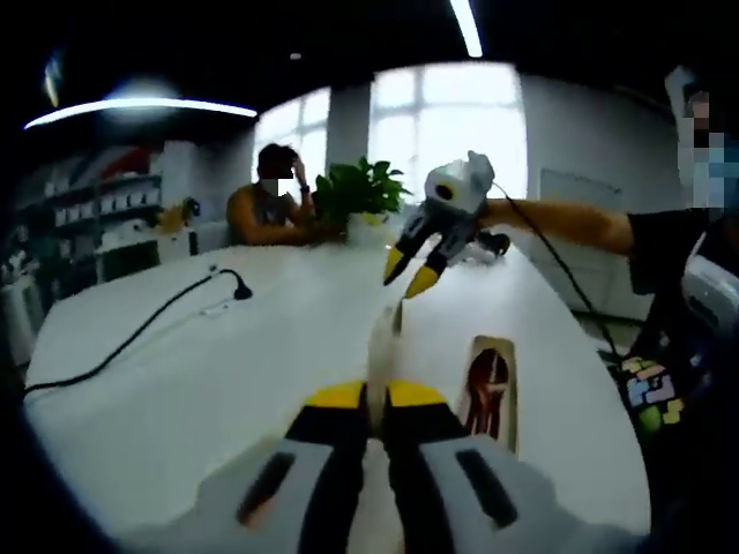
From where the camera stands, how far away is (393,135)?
2421 mm

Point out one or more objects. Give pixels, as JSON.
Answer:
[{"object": "long pale wooden panel", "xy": [381, 341]}]

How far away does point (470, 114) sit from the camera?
1980 mm

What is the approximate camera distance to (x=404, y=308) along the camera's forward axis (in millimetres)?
393

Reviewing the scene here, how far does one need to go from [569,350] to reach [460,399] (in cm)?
19.6

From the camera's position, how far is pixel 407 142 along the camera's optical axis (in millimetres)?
2376

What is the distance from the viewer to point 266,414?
0.165m

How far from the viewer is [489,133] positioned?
1958mm

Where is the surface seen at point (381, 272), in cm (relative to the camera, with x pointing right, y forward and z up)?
(1.4, 59.5, 0.1)

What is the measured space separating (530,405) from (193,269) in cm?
82.9

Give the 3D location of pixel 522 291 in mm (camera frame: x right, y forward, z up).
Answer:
(329, 472, -41)

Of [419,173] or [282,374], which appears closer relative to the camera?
[282,374]

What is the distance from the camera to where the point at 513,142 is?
6.135ft

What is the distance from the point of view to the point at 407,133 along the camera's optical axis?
2.343m

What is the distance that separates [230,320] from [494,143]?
8.449 feet

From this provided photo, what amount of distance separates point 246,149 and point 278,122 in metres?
0.897

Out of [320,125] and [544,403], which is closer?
[544,403]

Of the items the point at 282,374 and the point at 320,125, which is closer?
the point at 282,374
